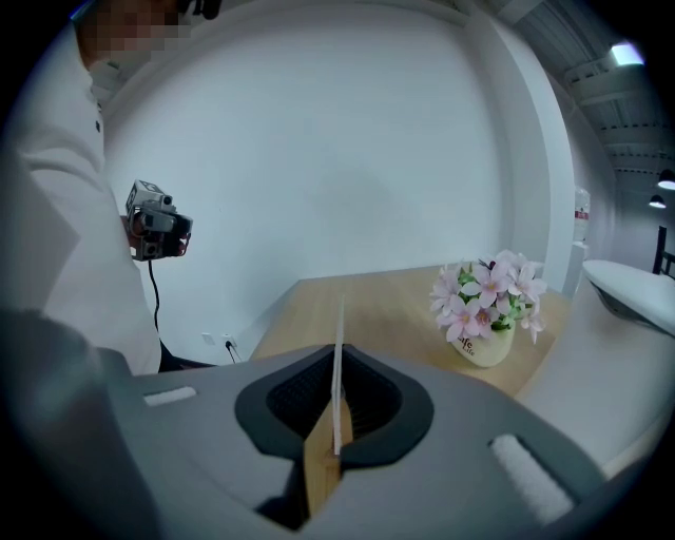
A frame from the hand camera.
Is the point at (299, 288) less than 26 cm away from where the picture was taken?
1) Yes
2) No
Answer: 2) No
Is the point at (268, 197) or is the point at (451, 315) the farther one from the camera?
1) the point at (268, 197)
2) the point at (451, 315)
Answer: 1) the point at (268, 197)
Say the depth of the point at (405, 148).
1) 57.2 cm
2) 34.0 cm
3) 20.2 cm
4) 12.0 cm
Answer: 1) 57.2 cm
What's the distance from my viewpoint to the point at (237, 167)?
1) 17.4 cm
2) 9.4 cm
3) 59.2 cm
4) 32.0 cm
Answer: 3) 59.2 cm
